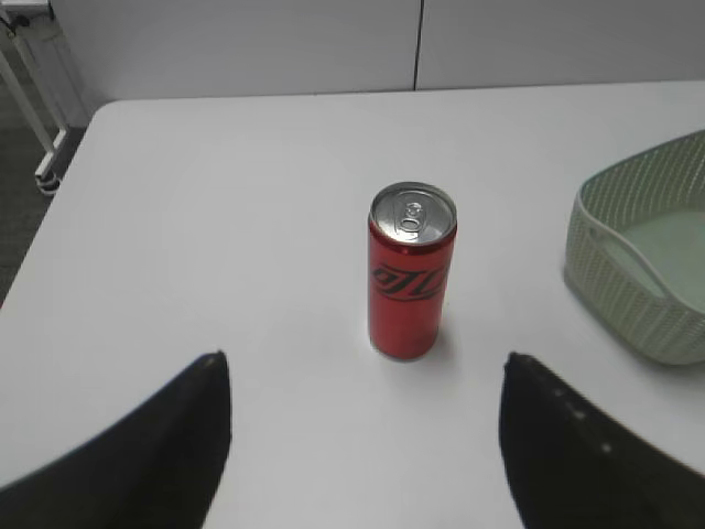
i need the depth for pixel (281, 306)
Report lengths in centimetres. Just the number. 47.1
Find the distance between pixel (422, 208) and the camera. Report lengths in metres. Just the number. 0.338
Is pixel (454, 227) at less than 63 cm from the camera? yes
